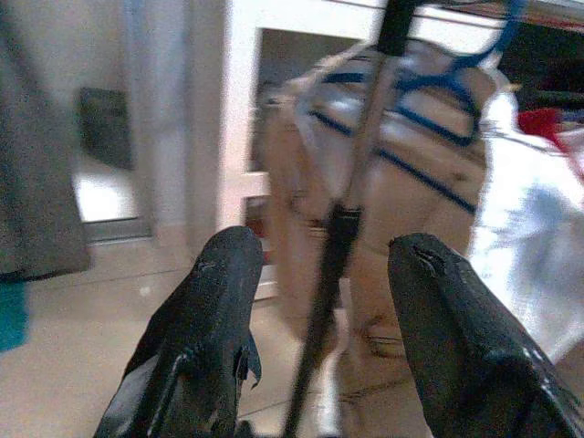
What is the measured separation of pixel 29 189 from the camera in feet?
3.05

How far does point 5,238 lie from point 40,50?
51.0cm

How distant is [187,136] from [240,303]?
1.11 m

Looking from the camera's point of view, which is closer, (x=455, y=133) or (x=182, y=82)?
(x=455, y=133)

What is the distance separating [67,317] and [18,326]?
0.11 meters

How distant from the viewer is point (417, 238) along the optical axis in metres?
0.09

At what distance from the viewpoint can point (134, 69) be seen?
104.9 cm

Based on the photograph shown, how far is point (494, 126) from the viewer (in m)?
0.26

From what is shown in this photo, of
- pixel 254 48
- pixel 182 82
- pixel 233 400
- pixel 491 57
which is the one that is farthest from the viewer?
pixel 182 82

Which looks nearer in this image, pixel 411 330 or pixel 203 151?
pixel 411 330

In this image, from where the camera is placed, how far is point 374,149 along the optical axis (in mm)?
302

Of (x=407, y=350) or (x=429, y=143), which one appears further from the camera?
(x=429, y=143)

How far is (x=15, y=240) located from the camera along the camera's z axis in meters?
0.95

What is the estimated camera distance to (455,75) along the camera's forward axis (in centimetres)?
29.3

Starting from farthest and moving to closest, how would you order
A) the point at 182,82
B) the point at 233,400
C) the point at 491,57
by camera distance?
the point at 182,82
the point at 491,57
the point at 233,400

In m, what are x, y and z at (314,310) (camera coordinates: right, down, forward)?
(0.019, 0.100, 0.401)

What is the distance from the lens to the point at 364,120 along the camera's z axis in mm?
290

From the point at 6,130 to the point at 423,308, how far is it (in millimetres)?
1082

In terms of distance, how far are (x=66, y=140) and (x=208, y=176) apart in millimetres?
368

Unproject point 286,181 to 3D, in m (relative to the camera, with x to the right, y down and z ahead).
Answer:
(-0.011, -0.040, 0.404)

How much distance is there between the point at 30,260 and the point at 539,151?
1216mm

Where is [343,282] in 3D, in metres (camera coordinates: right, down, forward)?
(0.047, 0.064, 0.371)

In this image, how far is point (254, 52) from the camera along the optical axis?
2.489ft
